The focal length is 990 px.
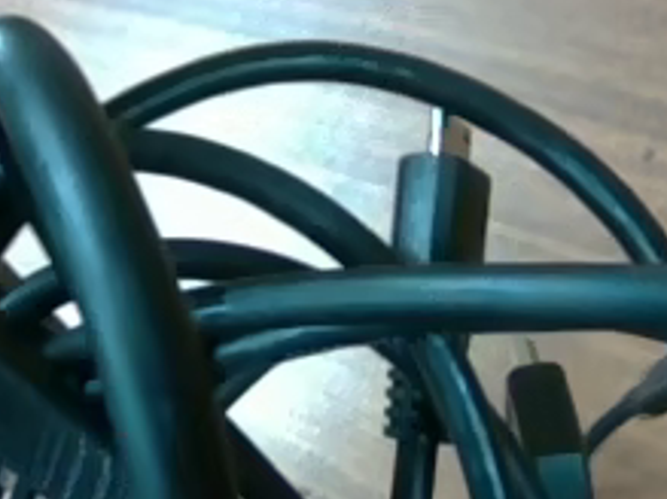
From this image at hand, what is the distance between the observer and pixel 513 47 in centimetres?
36.1

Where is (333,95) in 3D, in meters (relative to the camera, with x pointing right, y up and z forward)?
(-0.001, 0.057, 0.376)

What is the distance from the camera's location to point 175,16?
0.411 metres

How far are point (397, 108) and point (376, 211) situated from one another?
1.58 inches

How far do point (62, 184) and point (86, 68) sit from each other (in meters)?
0.370

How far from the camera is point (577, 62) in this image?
0.353 metres

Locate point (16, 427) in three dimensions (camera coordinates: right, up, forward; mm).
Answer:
(-34, -19, 101)

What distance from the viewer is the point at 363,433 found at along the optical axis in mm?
333

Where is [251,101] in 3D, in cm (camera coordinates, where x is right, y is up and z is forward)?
(-3.3, 5.7, 38.6)

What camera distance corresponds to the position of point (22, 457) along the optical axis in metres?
0.102

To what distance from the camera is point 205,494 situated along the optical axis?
0.065 meters

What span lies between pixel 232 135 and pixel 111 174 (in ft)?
1.055

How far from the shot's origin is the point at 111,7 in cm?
42.3

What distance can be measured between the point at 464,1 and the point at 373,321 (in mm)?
295

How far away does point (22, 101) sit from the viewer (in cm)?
6.7

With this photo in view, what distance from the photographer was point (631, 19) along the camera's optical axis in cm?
35.1
